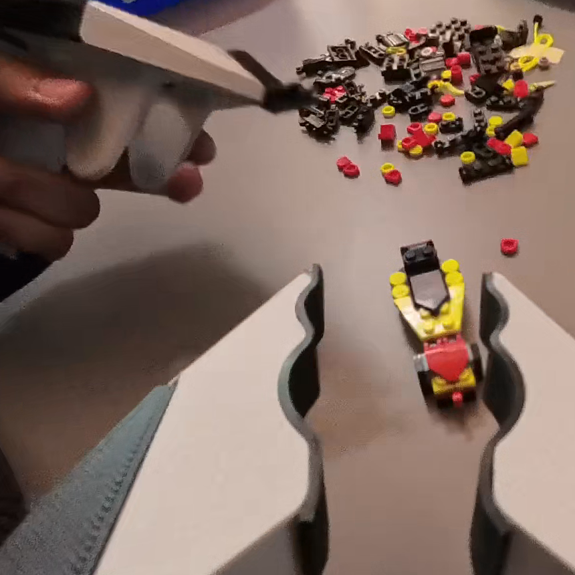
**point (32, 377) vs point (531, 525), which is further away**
point (32, 377)

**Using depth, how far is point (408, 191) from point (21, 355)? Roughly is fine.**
22 cm

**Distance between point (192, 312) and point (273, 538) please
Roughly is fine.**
22 cm

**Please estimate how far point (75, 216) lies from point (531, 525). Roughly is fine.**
24 cm

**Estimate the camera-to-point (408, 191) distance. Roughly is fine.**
29 cm

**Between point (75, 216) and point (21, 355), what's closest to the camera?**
point (75, 216)

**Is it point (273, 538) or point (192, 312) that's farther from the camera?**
point (192, 312)

